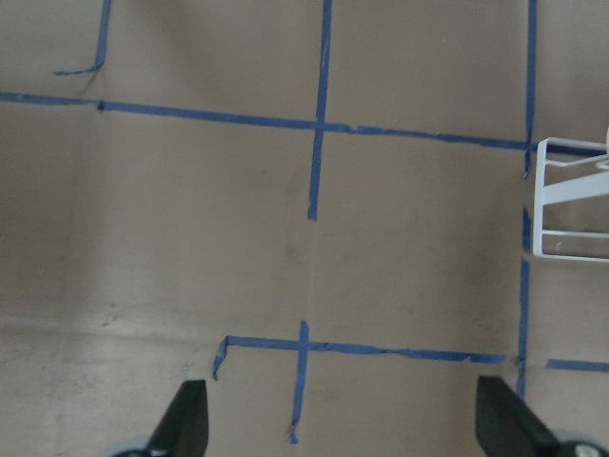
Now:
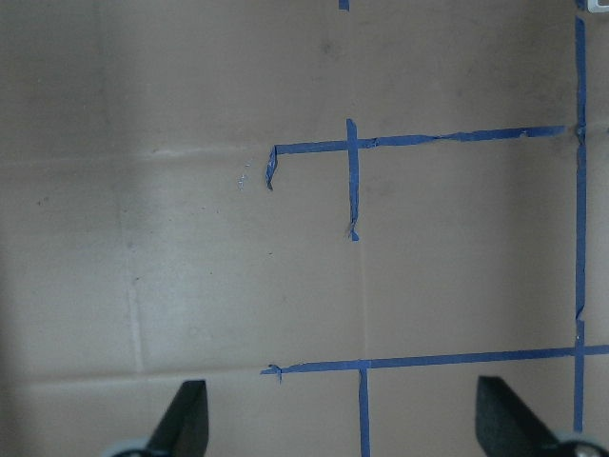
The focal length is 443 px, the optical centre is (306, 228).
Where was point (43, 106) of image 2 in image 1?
[2, 263]
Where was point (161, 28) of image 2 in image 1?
[136, 209]
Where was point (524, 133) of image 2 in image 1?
[468, 358]
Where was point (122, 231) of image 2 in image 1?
[53, 402]
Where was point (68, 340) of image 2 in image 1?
out of view
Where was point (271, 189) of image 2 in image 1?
[216, 380]
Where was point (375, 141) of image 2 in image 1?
[326, 345]
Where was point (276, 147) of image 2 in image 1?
[228, 337]
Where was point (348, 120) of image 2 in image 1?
[302, 321]
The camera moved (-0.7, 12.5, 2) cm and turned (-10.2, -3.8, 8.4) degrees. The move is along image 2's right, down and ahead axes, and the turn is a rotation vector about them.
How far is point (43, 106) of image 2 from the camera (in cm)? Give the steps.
In image 1: (2, 263)
Lens distortion: small
Corrected for the turn = (2, 263) rotated by (10.2, 3.8, -8.4) degrees = (47, 224)
Shift in y = 224 − 106 = 118 px
Pixels from centre = 224 − 228 = -4 px
Depth = (focal length × move down − pixels from centre × move ahead) ÷ shift = (443 × 12.5 − (-4) × 2) ÷ 118 = (5537.5 − (-8)) ÷ 118 = 5545.5 ÷ 118 = 47.0 cm
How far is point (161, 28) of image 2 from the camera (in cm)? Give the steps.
In image 1: (136, 209)
Lens distortion: small
Corrected for the turn = (136, 209) rotated by (10.2, 3.8, -8.4) degrees = (159, 153)
Shift in y = 153 − 28 = 125 px
Pixels from centre = 153 − 228 = -75 px
Depth = (focal length × move down − pixels from centre × move ahead) ÷ shift = (443 × 12.5 − (-75) × 2) ÷ 125 = (5537.5 − (-150)) ÷ 125 = 5687.5 ÷ 125 = 45.5 cm
